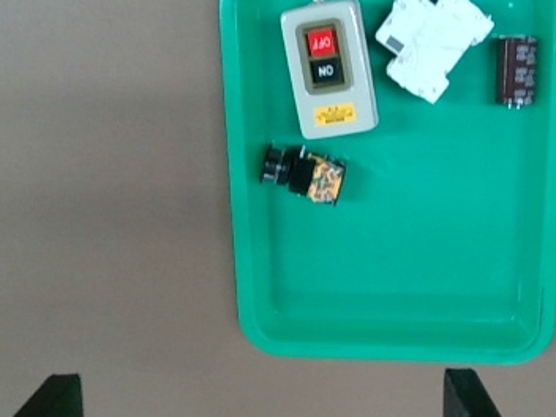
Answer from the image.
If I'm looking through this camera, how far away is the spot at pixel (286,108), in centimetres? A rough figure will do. 50 centimetres
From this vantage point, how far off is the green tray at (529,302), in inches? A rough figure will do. 20 inches
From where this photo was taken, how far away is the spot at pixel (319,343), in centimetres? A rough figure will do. 54 centimetres
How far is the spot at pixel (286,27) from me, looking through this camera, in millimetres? 435 millimetres
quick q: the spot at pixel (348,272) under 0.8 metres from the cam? Yes
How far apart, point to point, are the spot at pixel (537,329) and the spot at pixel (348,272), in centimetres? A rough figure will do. 16 centimetres
